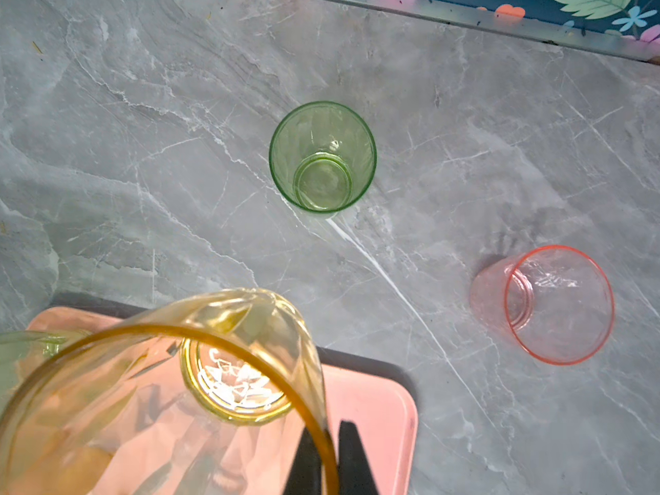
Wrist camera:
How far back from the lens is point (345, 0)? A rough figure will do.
About 39 centimetres
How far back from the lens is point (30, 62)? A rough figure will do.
About 36 centimetres
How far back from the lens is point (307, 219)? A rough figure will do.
About 35 centimetres
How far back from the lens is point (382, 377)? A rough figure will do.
About 33 centimetres
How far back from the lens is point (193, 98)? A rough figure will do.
About 36 centimetres
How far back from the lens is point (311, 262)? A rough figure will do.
About 35 centimetres
